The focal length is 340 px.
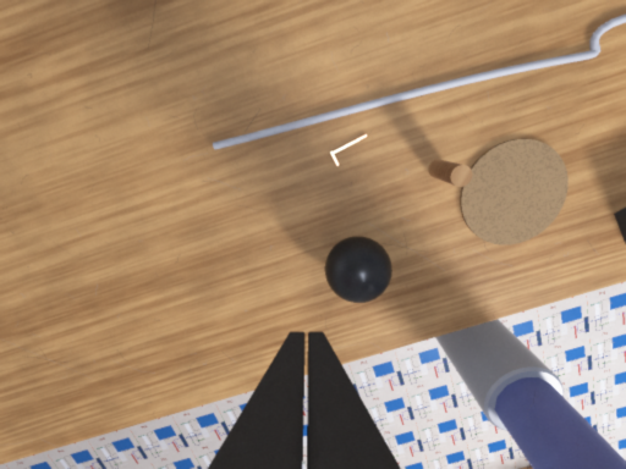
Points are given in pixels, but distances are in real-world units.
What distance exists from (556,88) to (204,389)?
461mm

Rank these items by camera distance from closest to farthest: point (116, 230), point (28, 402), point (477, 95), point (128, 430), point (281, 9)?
point (281, 9), point (477, 95), point (116, 230), point (28, 402), point (128, 430)

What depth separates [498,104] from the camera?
306 mm

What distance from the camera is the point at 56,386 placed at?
1.238 feet

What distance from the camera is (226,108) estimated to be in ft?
0.98

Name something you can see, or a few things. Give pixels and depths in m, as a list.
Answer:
- ball (358, 269): 0.285 m
- cylinder (450, 172): 0.274 m
- coaster (514, 192): 0.327 m
- hex key (344, 147): 0.309 m

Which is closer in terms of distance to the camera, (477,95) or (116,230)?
(477,95)

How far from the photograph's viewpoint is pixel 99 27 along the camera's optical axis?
0.28 meters

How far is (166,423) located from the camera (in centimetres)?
118.6

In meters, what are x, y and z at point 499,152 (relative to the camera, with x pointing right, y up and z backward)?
(0.171, 0.076, -0.315)

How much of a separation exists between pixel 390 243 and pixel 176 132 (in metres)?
0.23

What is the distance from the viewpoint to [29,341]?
359 mm

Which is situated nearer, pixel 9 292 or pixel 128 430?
pixel 9 292

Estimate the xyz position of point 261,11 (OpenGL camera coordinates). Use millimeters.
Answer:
(-42, 180, -278)

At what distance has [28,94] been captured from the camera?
28.9cm

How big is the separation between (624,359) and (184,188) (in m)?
1.54

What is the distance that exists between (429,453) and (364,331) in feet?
3.96

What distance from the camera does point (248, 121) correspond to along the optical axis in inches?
11.91
